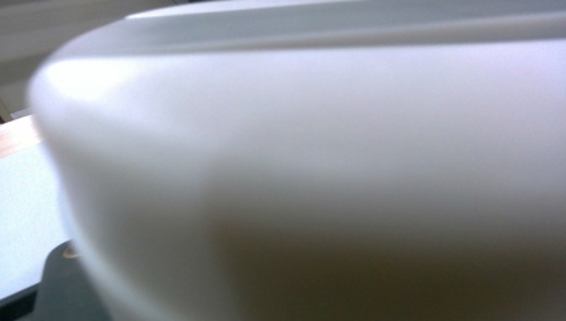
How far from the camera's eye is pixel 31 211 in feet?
0.532

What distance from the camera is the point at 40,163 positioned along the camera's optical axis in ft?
0.637

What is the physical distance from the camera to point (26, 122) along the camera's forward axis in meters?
0.274

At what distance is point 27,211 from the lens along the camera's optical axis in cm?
16.2

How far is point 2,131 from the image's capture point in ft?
0.857

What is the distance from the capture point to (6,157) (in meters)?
0.198

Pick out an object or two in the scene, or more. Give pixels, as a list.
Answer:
- lid (299,166)

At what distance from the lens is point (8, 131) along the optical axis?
0.262 metres

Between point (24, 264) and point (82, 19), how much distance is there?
130.3cm

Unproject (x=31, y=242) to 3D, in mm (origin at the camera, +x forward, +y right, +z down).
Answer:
(147, -128, 42)

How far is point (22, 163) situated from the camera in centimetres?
19.4

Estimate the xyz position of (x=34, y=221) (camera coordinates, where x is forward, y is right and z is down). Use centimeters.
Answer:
(15.7, -13.6, 3.3)
